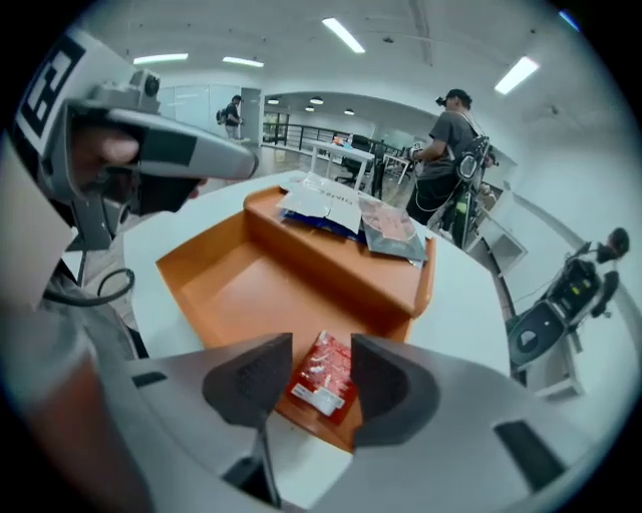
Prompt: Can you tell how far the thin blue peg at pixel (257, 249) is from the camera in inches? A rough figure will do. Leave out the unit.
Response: Not in frame.

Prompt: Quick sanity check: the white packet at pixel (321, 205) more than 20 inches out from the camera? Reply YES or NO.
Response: NO.

